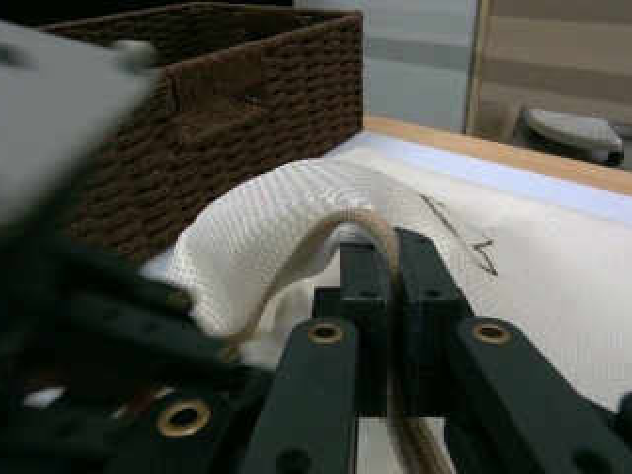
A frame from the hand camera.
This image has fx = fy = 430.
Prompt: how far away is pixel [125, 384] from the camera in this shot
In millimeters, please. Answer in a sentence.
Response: The camera is separated from pixel [125, 384] by 111 millimetres.

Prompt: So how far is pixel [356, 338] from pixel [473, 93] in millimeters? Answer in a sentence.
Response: The Euclidean distance from pixel [356, 338] to pixel [473, 93] measures 1354 millimetres.

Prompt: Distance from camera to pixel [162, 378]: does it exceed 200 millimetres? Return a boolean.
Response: false

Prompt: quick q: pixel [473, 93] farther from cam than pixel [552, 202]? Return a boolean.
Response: true

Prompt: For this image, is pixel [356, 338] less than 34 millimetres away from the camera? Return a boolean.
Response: false

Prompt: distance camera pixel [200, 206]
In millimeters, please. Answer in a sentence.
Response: The photo places pixel [200, 206] at a depth of 326 millimetres.

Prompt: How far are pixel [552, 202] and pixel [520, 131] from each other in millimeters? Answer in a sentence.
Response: The 3D distance between pixel [552, 202] and pixel [520, 131] comes to 1465 millimetres.

